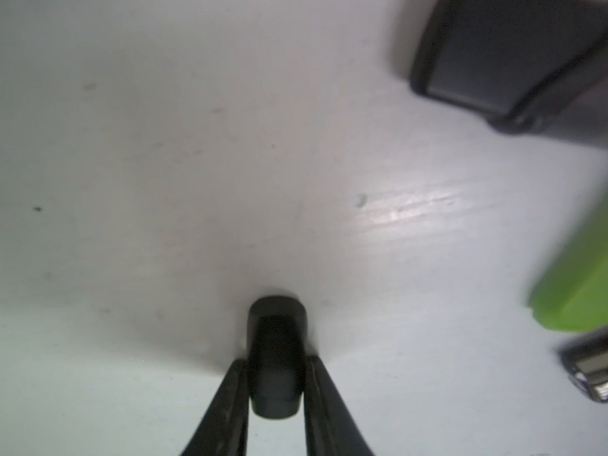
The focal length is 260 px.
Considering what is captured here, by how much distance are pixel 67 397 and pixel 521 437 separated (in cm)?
20.2

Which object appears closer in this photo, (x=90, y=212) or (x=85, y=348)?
(x=90, y=212)

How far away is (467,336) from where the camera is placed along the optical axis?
0.288 ft

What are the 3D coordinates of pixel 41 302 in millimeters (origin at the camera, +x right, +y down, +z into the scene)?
(-77, 20, 68)

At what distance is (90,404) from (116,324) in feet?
0.18

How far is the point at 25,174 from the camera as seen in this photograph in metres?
0.05

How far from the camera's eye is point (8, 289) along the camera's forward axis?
0.211ft

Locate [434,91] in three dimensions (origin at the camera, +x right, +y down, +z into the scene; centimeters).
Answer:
(2.1, -2.1, 4.4)

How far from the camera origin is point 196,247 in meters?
0.06

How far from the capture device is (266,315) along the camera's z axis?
7.1 centimetres

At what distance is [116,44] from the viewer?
4.0 centimetres

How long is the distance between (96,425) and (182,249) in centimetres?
11.0

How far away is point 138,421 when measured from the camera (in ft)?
0.35

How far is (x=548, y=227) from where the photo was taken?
0.07 metres

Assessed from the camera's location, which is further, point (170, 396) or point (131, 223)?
point (170, 396)

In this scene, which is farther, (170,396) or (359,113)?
(170,396)

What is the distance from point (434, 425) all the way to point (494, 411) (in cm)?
2.4

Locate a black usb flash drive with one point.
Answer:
[274, 336]
